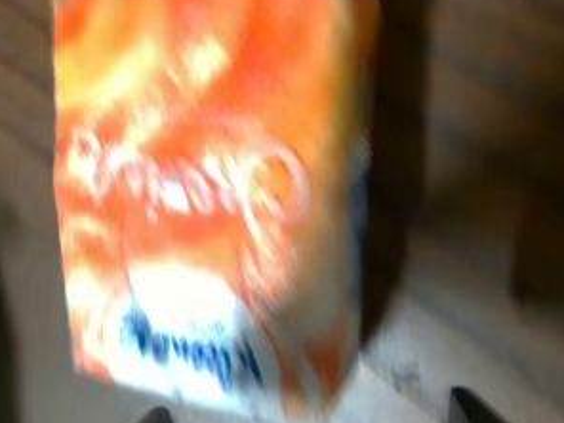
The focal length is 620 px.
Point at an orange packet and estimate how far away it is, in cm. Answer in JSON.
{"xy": [204, 195], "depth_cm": 10.1}
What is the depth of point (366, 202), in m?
0.114
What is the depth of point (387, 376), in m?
0.124
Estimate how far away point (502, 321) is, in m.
0.112
